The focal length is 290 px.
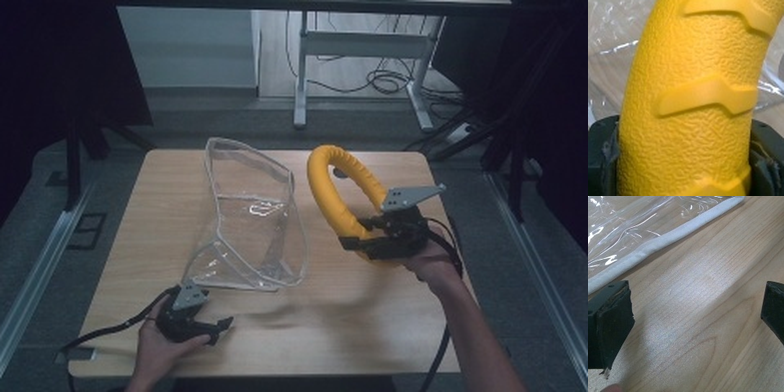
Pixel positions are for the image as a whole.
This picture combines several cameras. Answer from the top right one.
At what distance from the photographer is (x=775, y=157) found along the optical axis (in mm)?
78

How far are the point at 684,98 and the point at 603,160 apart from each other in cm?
2.6

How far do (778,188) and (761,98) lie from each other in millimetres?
312

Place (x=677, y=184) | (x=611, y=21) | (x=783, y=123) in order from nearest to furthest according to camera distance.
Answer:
1. (x=677, y=184)
2. (x=783, y=123)
3. (x=611, y=21)

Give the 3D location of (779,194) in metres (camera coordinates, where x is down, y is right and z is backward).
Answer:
(0.024, 0.023, -0.073)

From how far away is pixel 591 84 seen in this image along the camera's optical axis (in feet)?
1.304

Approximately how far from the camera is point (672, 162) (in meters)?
0.073

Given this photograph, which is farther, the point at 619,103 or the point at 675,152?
the point at 619,103

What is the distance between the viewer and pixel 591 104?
1.217 feet

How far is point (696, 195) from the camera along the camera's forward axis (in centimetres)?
7.1

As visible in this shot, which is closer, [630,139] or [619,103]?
[630,139]

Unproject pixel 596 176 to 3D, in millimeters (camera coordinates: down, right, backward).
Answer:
(19, -22, -68)

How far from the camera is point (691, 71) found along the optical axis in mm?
75

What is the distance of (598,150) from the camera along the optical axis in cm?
7.6

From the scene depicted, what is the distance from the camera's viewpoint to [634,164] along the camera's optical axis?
7.7 cm
